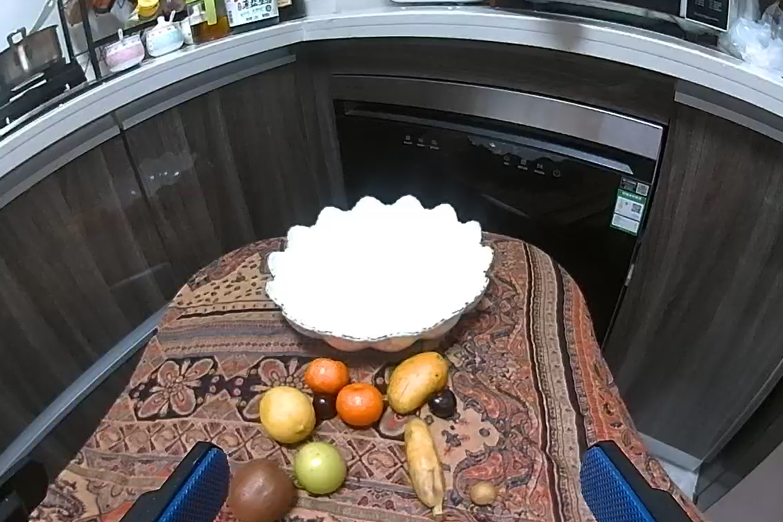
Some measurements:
Cropping away the half of the image without the brown kiwi, which half would be kept, right or left?
left
Looking from the camera, should the label 'the mango is on the right of the brown kiwi' be rejected?
no
In a left-right mirrored copy of the photo, which side of the yellow lemon is the mango on, left or right?
left
